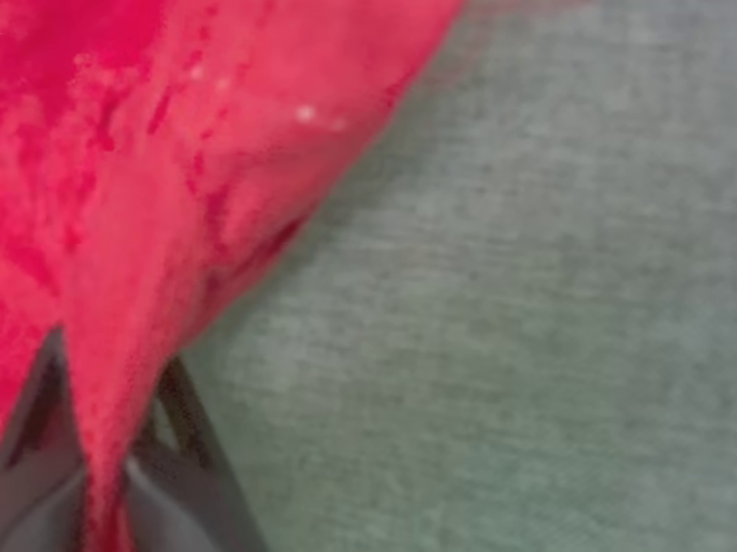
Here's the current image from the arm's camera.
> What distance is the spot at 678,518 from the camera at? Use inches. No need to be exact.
4 in
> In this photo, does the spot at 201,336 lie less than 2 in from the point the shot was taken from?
No
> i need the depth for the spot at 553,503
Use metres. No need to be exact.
0.11 m
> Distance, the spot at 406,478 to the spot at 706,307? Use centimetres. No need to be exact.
4 cm
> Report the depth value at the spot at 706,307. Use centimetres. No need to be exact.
11 cm
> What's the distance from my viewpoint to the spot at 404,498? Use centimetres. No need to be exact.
11 cm
